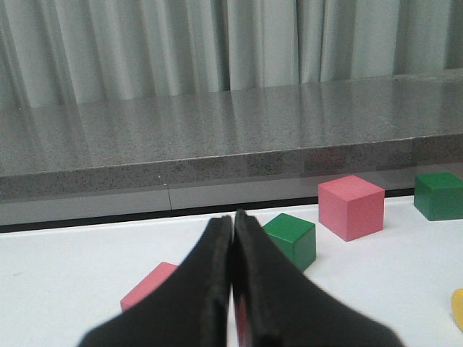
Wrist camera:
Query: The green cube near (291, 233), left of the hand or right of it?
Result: Right
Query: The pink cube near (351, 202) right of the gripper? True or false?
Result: True
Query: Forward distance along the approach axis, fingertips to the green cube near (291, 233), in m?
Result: 0.249 m
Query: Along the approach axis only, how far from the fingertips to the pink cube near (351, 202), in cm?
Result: 29.8 cm
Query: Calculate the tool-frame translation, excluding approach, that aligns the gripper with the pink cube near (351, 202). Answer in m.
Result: Right: 0.152 m, down: 0.134 m
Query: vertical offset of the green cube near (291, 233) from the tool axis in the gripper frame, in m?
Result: Down: 0.147 m
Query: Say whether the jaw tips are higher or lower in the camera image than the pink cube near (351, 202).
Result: Lower
